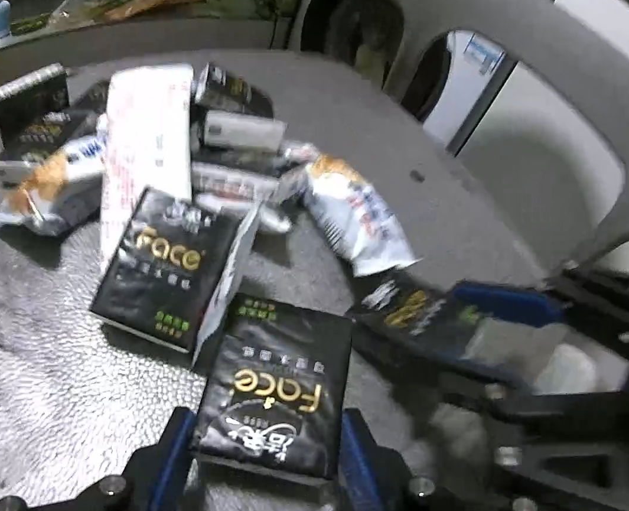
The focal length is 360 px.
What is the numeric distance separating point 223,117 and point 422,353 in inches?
6.55

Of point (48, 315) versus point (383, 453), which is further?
point (48, 315)

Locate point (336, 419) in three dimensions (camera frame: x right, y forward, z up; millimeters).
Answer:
(8, 107, -52)

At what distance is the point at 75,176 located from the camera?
0.522 ft

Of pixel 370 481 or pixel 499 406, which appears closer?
pixel 370 481

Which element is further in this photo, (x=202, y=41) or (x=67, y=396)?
(x=202, y=41)

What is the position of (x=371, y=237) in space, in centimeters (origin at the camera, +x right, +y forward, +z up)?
(3.2, 20.3, 1.1)

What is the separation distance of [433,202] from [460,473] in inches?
8.60

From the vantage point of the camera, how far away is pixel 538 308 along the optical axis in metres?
0.150

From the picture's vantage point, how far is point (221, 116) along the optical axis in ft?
0.654

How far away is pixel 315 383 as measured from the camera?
113 mm

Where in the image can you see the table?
(31, 392)

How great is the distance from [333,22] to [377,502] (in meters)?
0.956

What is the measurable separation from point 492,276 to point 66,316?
0.297 m

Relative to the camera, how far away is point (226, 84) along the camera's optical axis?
0.828ft

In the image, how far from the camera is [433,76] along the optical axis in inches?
23.59

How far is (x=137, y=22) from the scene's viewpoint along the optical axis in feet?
2.190

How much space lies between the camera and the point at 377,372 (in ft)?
0.595

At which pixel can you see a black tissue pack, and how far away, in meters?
(276, 392), 0.108 meters
